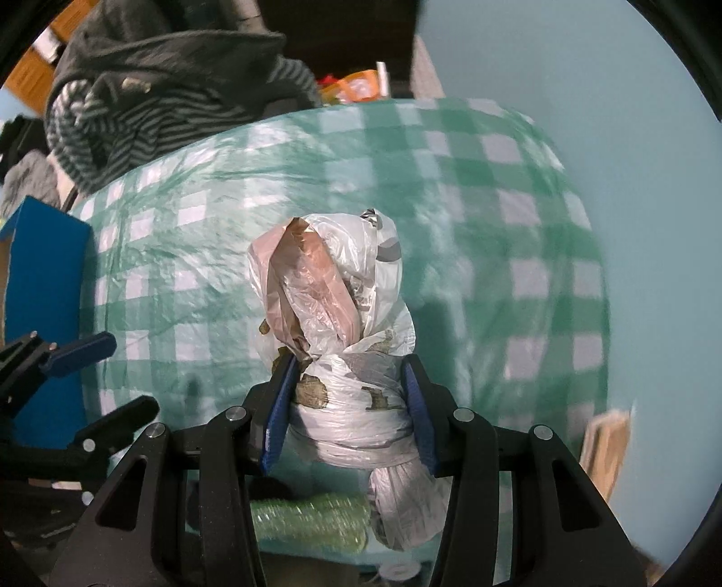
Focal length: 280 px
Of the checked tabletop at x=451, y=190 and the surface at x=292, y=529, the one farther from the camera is the checked tabletop at x=451, y=190.
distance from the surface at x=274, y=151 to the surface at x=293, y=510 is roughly 27.0 cm
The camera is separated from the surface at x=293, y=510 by 13.1 cm.
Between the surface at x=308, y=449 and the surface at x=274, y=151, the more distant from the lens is the surface at x=274, y=151.
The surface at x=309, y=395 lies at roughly 9.0 cm from the camera.
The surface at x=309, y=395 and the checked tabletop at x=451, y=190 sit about 17.8 cm from each other.
